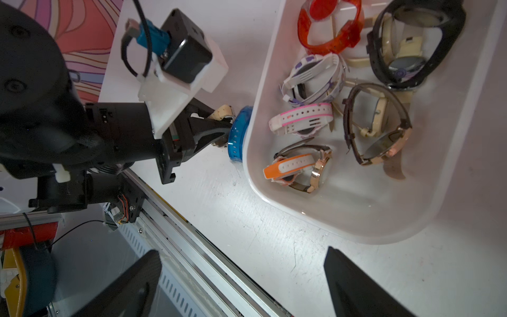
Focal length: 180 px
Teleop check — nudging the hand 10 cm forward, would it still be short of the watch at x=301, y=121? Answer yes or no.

yes

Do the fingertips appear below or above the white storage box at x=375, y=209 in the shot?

The fingertips appear below the white storage box at x=375, y=209 in the shot.

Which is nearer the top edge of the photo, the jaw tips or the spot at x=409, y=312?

The jaw tips are nearer the top of the photo than the spot at x=409, y=312.

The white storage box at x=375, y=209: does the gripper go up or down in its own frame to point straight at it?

Shift down.

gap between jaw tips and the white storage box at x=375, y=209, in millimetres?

My estimate: 155 mm.

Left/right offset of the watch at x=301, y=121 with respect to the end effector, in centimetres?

That's 6.2 cm right.

